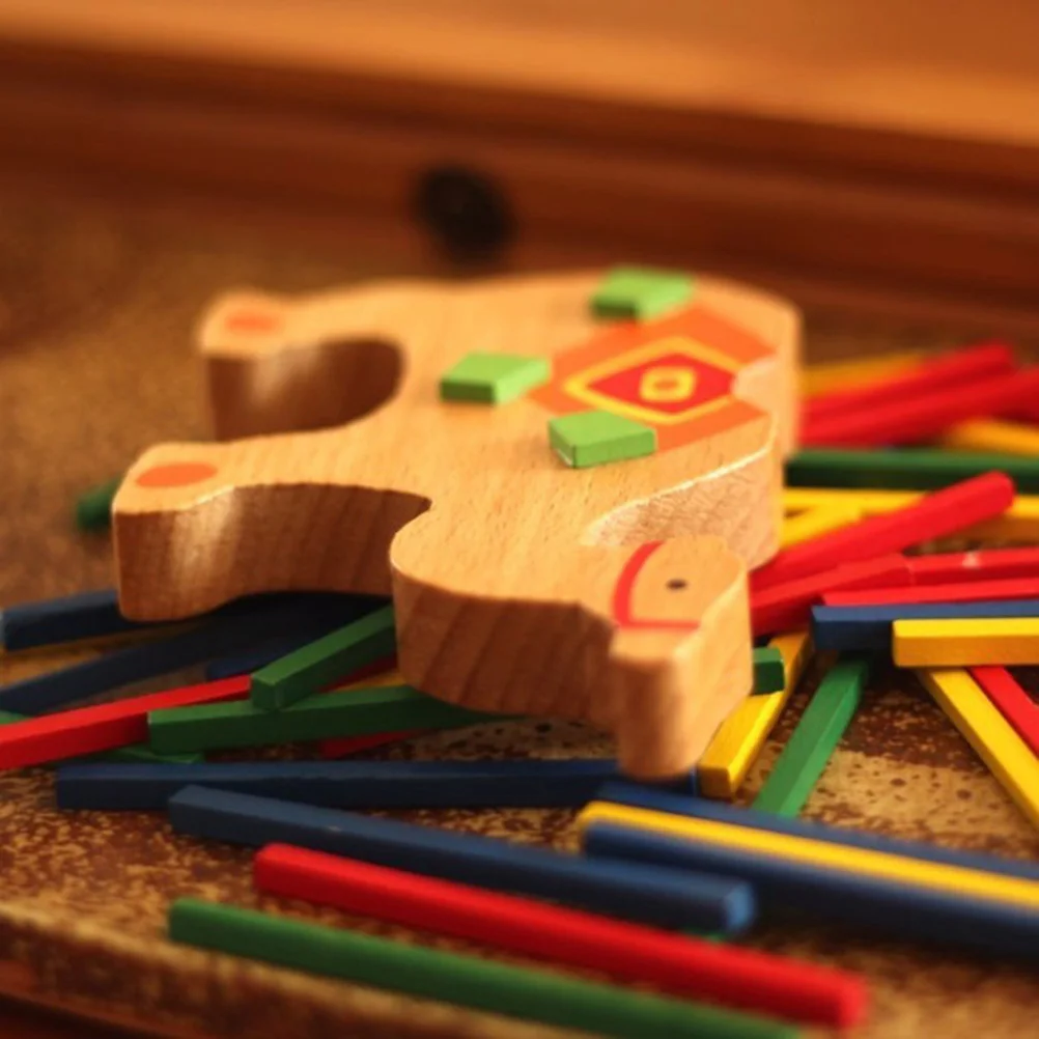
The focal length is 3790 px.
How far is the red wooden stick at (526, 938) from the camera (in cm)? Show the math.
Edge pixels: (252, 868), (866, 1007)
Real span ≈ 7.8 cm
Span in the image = √((866 − 252)² + (1007 − 868)²) = 630 px
Distance = focal length × real span / span in the image = 3790 × 7.8 / 630 = 46.9 cm
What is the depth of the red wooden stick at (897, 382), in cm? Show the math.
Edge pixels: (803, 409), (1013, 352)
Real span ≈ 3.5 cm
Span in the image = √((1013 − 803)² + (409 − 352)²) = 218 px
Distance = focal length × real span / span in the image = 3790 × 3.5 / 218 = 60.8 cm
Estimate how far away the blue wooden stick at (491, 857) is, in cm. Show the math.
Edge pixels: (167, 809), (756, 912)
Real span ≈ 7.6 cm
Span in the image = √((756 − 167)² + (912 − 809)²) = 598 px
Distance = focal length × real span / span in the image = 3790 × 7.6 / 598 = 48.2 cm
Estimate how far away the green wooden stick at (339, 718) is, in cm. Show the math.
Edge pixels: (151, 747), (484, 714)
Real span ≈ 4.5 cm
Span in the image = √((484 − 151)² + (747 − 714)²) = 335 px
Distance = focal length × real span / span in the image = 3790 × 4.5 / 335 = 50.9 cm
